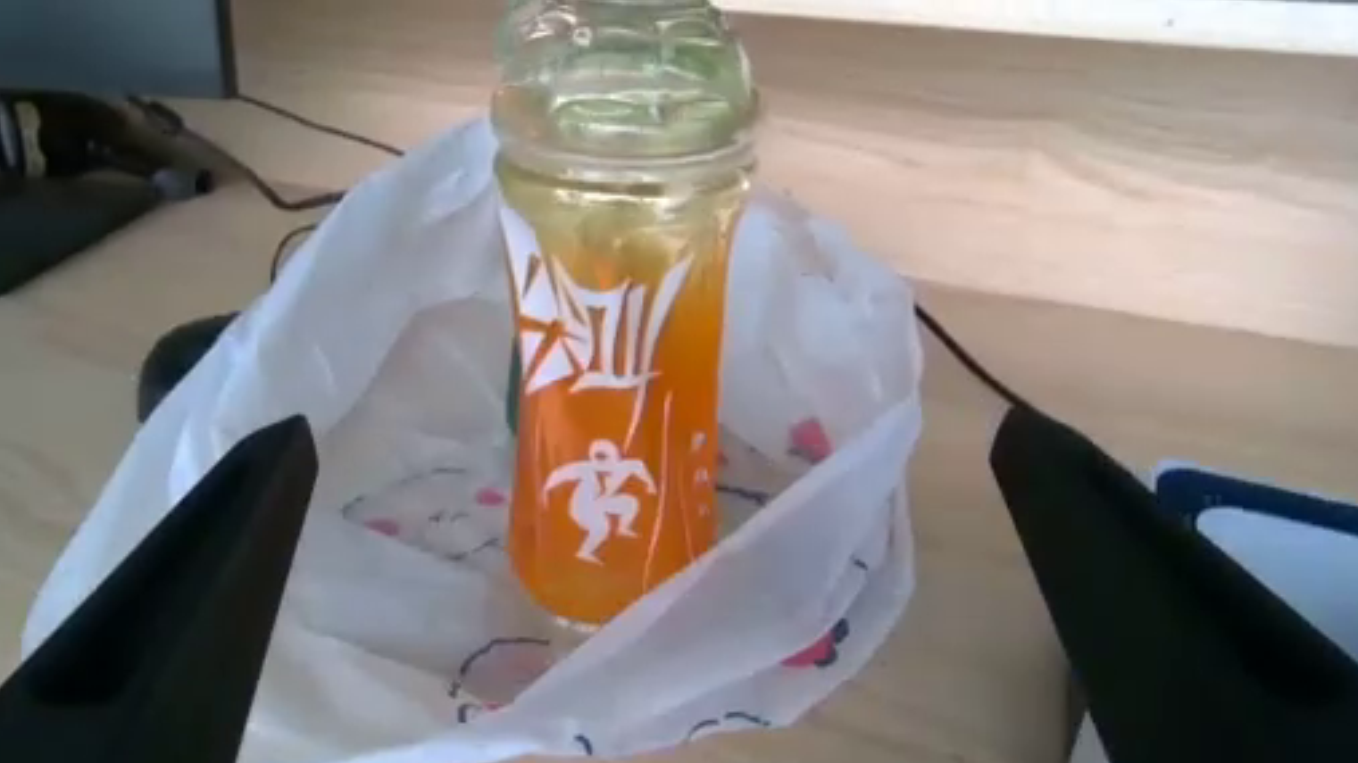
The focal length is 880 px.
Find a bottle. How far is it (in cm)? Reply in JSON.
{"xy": [628, 105], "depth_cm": 19.0}
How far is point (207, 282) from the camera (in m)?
0.564
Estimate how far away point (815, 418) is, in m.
0.396
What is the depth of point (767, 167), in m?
0.575
